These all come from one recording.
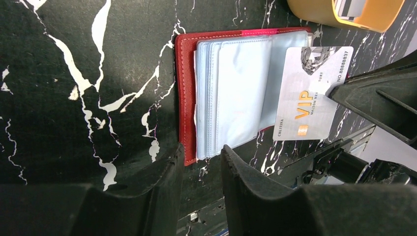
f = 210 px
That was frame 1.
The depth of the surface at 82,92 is 112 mm.
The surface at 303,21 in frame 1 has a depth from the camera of 211 mm.
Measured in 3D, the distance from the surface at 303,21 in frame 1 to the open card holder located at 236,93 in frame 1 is 116 mm.
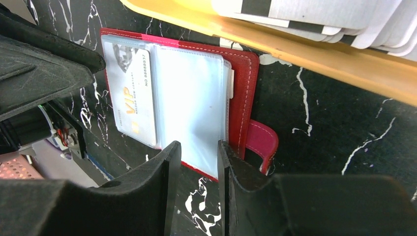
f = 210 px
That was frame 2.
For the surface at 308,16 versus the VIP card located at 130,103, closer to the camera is the surface at 308,16.
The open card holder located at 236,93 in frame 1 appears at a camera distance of 169 mm.
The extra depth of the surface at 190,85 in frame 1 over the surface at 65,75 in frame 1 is 45 mm.
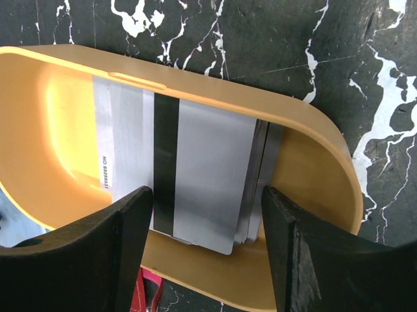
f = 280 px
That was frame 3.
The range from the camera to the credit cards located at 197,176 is 138 mm.
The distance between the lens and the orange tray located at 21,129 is 173 mm.
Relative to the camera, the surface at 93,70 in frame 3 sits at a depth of 111 mm.
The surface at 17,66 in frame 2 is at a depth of 139 mm.
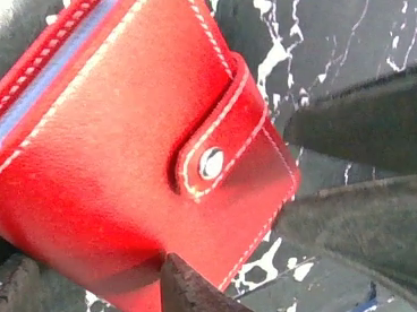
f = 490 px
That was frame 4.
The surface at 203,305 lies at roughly 96 mm from the camera.
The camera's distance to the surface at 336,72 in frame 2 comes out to 62 mm.
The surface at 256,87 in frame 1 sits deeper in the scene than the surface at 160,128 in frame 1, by 30 mm.
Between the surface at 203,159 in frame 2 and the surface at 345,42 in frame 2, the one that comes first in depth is the surface at 345,42 in frame 2.
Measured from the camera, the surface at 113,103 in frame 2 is 210 mm away.
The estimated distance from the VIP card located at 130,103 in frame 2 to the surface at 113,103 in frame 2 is 30 mm.
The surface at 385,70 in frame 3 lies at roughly 115 mm from the camera.
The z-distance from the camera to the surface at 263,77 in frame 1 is 184 mm.
